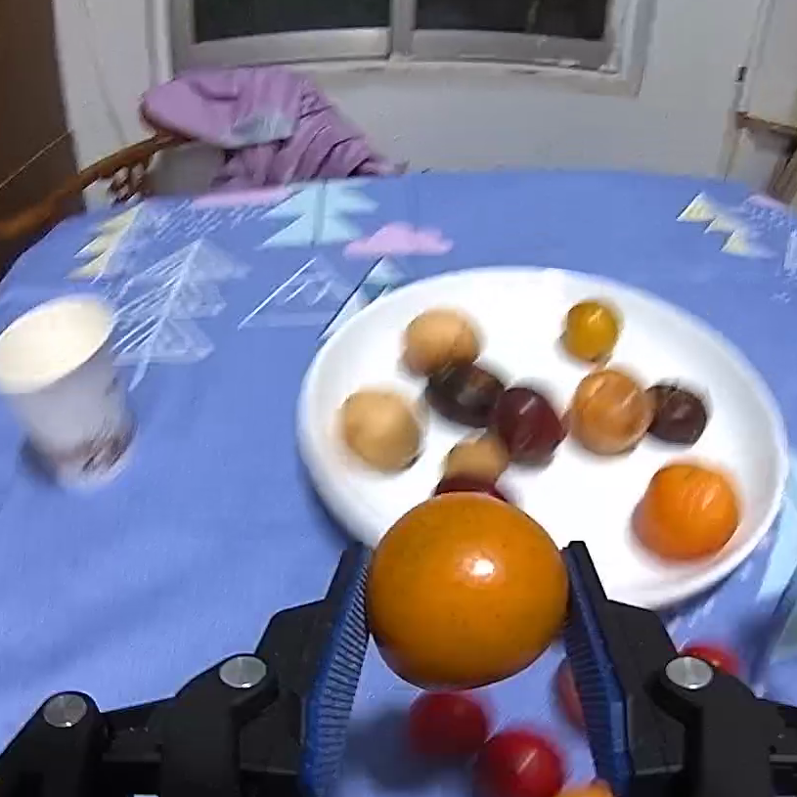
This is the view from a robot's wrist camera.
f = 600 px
**If the camera pans steadily, which direction, left or right, keeps the paper cup in view the longest? Answer in JSON.**
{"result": "left"}

**Where, left or right, would the paper cup be in a top-bottom flipped copy of the picture? Answer in JSON.**
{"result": "left"}

**In a per-half count of items, which half's total, left or right, does the white oval plate at pixel (583,498) not add to? Answer in JSON.**
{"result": "left"}

**Suppose the wrist-camera picture is spun 180 degrees. Of the dark purple fruit at pixel (464,391) or the small orange fruit at pixel (469,586), which ends up closer to the image's bottom? Answer in JSON.**
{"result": "the dark purple fruit"}

